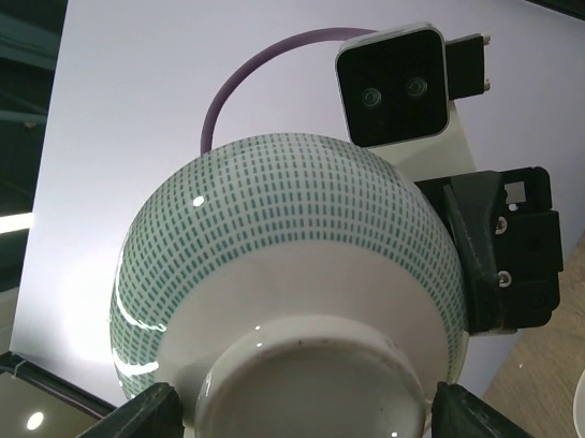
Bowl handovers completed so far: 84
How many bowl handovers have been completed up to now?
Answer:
84 bowl handovers have been completed so far.
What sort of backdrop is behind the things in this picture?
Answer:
A large, smooth, pale grey-white panel fills most of the background.
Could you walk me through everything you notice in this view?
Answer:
A white bowl with a pattern of small green-grey dashes is seen from its underside, with dark gripper parts at the bottom edge and a black gripper-like part at its right rim. Above it is a small black-faced device with two lenses and a purple cable curving away from it. Behind them is a large pale flat panel, with bright lights at the left and a wood-look surface at the right.
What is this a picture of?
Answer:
It shows the underside of a white bowl with a green-grey dash pattern, held near black gripper parts and a small two-lens camera-like device.
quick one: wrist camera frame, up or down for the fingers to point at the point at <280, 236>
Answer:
up
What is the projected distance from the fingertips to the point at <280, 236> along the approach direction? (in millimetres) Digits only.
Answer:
14
